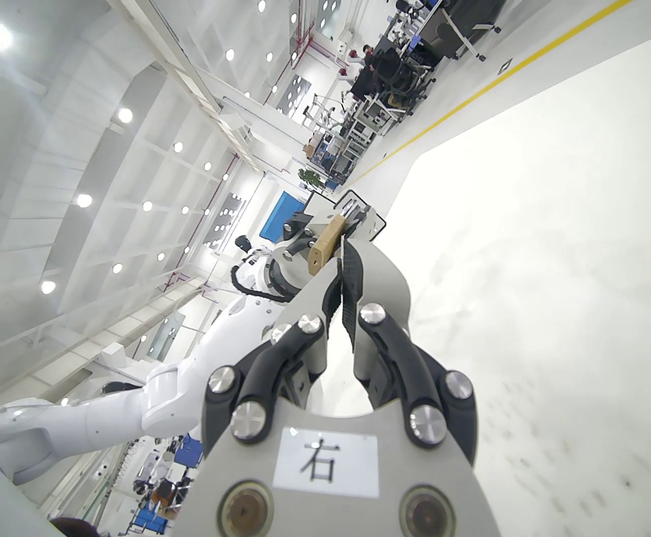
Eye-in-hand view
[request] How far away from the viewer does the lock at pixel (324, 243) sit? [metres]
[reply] 0.164
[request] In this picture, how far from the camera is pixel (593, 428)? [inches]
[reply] 5.0
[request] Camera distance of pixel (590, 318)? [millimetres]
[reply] 155
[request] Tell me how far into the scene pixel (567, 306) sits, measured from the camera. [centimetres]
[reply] 17.2
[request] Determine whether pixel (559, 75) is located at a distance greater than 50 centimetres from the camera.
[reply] yes
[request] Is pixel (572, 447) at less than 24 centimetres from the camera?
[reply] yes
